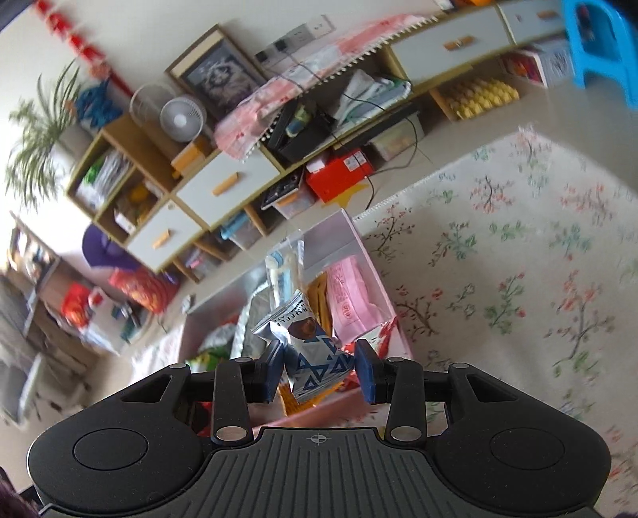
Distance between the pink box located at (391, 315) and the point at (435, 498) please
Approximately 0.168 m.
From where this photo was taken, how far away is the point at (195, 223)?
Approximately 1.103 m.
